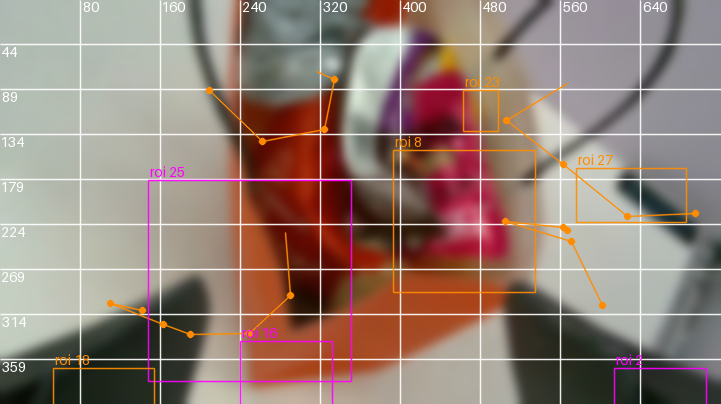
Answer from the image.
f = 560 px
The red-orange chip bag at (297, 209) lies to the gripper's left.
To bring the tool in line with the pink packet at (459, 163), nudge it right.
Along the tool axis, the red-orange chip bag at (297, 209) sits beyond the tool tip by 10.6 cm.
